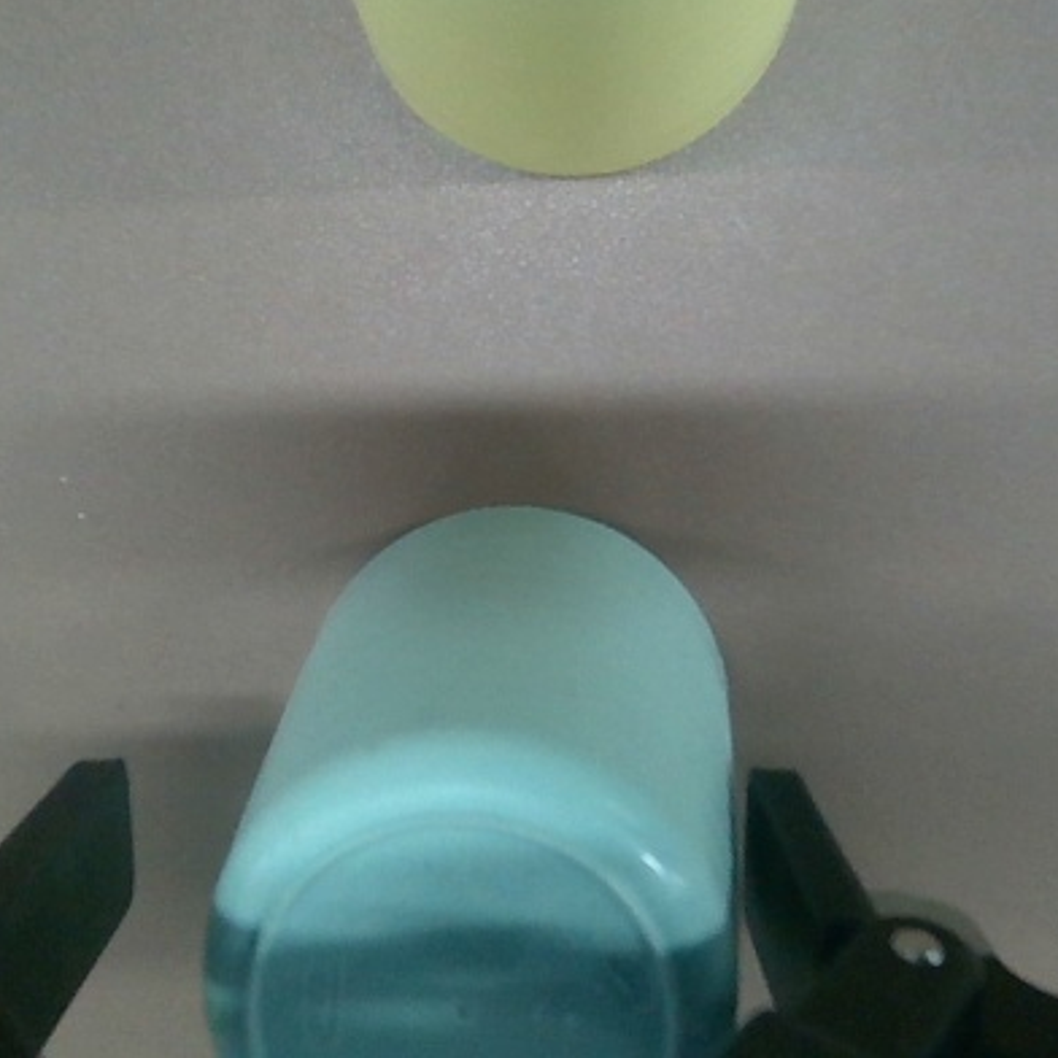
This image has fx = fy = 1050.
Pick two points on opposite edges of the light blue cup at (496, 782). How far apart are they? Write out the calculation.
True size: about 5.7 cm
Edge pixels: (257, 782), (730, 782)
Size in pixels = 730 - 257 = 473 px
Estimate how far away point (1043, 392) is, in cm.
17.7
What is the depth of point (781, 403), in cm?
18.0
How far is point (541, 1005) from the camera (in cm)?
10.2
